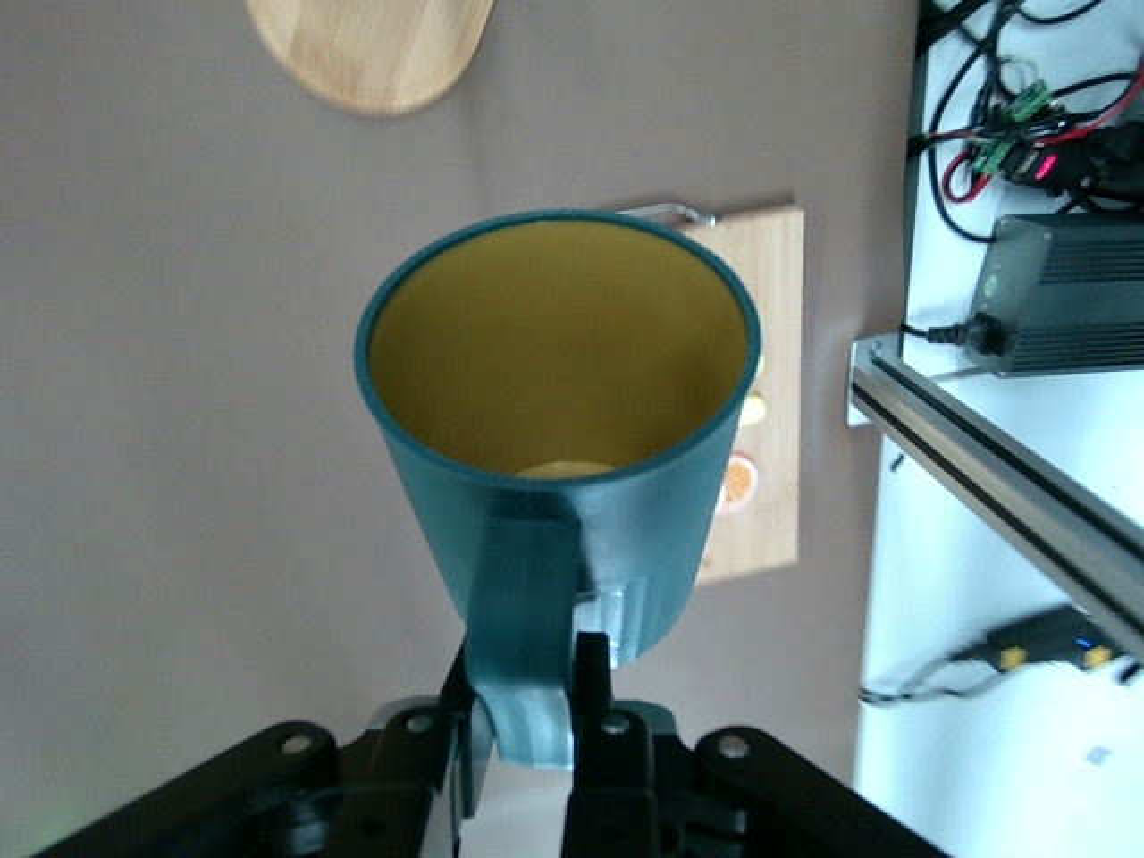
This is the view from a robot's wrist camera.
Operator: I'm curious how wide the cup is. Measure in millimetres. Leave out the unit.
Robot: 71
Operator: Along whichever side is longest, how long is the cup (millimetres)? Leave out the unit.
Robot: 114
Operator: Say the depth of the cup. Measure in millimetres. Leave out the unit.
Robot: 197
